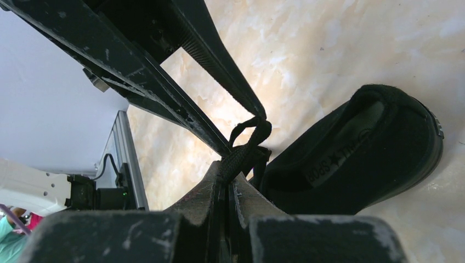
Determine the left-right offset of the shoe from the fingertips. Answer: 0.071 metres to the right
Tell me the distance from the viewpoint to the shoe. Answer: 0.121 metres
